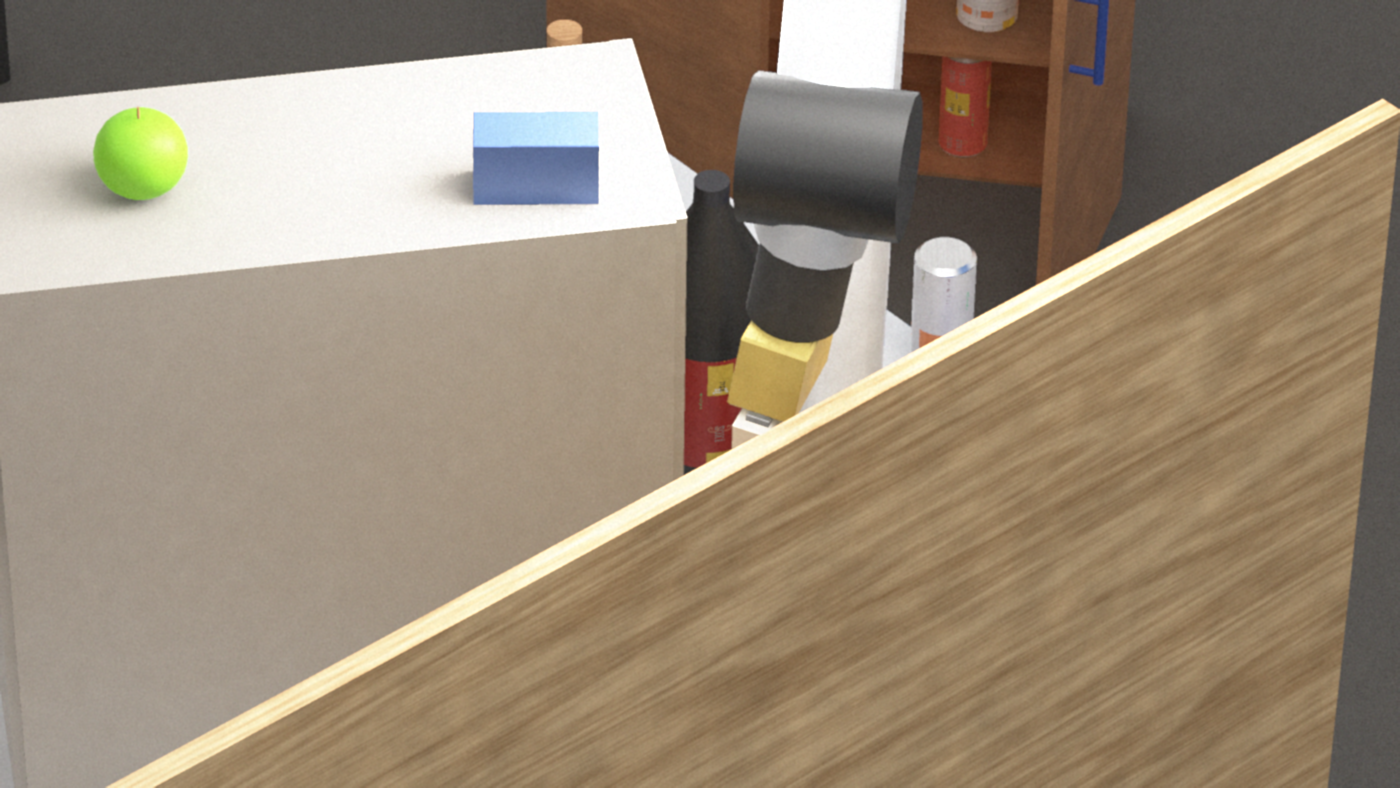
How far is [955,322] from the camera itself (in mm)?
5031

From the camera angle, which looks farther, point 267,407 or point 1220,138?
point 1220,138

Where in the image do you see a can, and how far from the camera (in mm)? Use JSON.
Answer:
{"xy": [942, 289], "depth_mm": 5007}

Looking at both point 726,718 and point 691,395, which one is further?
point 691,395

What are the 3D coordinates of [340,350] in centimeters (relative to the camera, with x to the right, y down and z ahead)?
(-27.1, -3.3, 440.9)

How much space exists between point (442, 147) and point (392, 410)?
204 mm

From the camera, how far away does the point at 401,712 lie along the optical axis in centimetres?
405.0

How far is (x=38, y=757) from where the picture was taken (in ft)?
15.121

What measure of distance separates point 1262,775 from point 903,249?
4.772 ft

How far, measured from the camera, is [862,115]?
13.634 ft

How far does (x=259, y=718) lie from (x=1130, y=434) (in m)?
0.841

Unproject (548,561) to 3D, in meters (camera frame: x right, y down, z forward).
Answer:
(-0.106, 0.117, 4.093)

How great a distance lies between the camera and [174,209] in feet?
14.426

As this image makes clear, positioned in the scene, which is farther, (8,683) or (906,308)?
(906,308)

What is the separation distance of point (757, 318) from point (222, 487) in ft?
1.553

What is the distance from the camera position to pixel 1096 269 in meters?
4.357

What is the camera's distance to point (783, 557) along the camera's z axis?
4.263m

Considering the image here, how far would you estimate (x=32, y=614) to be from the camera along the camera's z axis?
4515 mm
